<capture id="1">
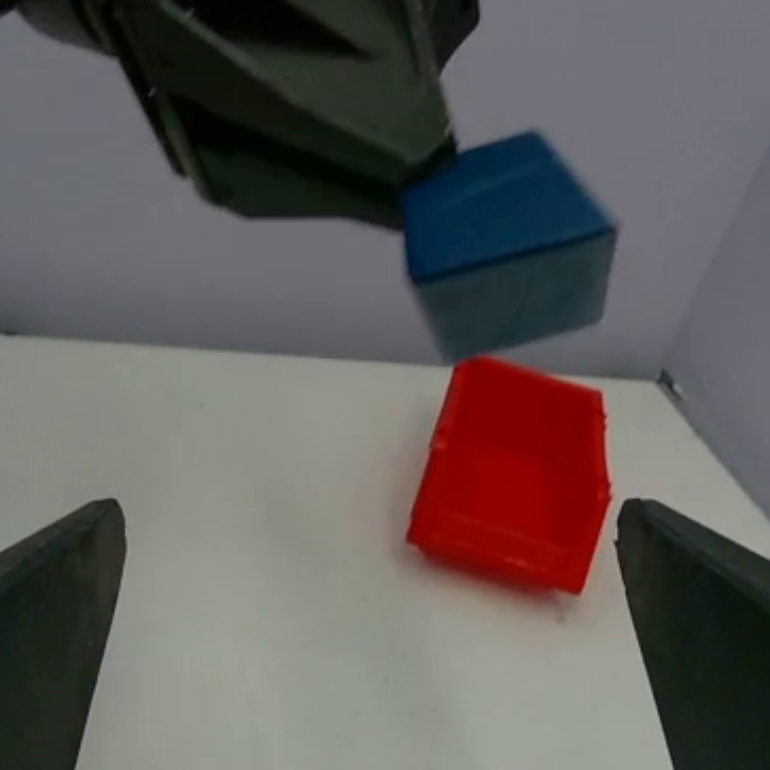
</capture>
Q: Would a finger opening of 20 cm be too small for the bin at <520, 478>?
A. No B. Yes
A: A
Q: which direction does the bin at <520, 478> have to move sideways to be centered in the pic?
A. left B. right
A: A
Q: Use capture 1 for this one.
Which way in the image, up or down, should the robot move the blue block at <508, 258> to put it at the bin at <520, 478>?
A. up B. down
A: B
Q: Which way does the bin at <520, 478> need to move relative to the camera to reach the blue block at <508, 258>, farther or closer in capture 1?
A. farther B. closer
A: B
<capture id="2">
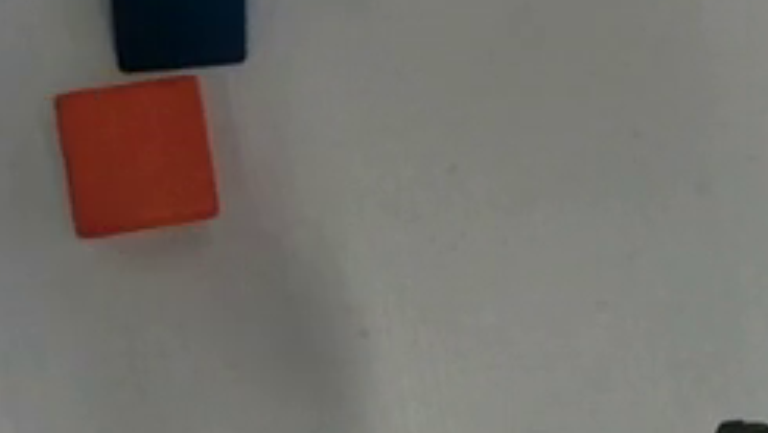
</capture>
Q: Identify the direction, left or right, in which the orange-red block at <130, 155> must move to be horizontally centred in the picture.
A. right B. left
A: A
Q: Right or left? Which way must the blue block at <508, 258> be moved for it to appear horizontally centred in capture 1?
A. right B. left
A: B
